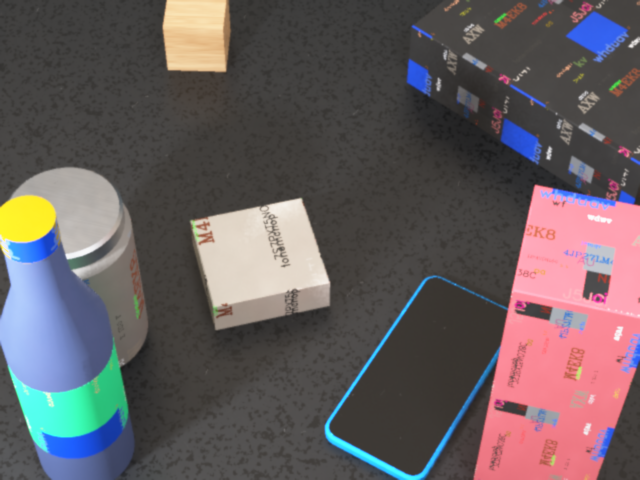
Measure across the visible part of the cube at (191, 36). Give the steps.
Actual size ≈ 5.1 cm
Opposite edges: (164, 36), (229, 36)
Size in pixels = 229 - 164 = 65 px
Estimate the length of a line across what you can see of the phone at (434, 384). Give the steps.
Actual size ≈ 7.1 cm
Opposite edges: (376, 349), (468, 405)
Size in pixels = √((468 - 376)² + (405 - 349)²) = 108 px
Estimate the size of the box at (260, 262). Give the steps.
Actual size ≈ 8.1 cm
Opposite edges: (201, 275), (318, 250)
Size in pixels = √((318 - 201)² + (275 - 250)²) = 120 px
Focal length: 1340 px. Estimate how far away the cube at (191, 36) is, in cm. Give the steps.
Distance from the camera = focal length · actual size / size in pixels = 1340 · 5.1 / 65 = 105.1 cm
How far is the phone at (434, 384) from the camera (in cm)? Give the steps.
Distance from the camera = focal length · actual size / size in pixels = 1340 · 7.1 / 108 = 88.1 cm
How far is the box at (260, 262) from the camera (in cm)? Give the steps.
Distance from the camera = focal length · actual size / size in pixels = 1340 · 8.1 / 120 = 90.5 cm
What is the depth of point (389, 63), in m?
1.056
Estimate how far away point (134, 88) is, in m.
1.038
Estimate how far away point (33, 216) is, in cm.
66.4
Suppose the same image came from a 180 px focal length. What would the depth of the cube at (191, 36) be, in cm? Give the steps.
Distance from the camera = focal length · actual size / size in pixels = 180 · 5.1 / 65 = 14.1 cm
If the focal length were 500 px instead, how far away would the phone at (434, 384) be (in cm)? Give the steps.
Distance from the camera = focal length · actual size / size in pixels = 500 · 7.1 / 108 = 32.9 cm
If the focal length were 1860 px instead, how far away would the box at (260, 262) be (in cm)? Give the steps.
Distance from the camera = focal length · actual size / size in pixels = 1860 · 8.1 / 120 = 125.5 cm
